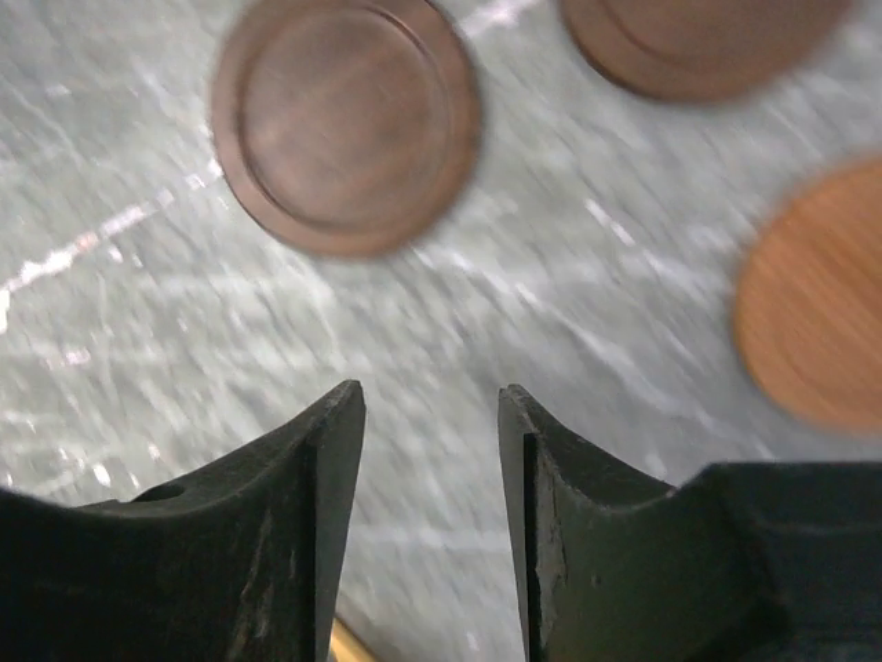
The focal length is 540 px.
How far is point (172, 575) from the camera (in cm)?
5.2
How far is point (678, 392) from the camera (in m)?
0.188
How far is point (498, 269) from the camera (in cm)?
18.5
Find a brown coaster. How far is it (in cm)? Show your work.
Position in the image: (347, 109)
Endpoints: (214, 128), (478, 128)
Apparent size = 478 − 214 = 264 px
Actual size ≈ 8.9 cm
Depth = focal length × actual size / apparent size = 540 × 8.9 / 264 = 18.2 cm
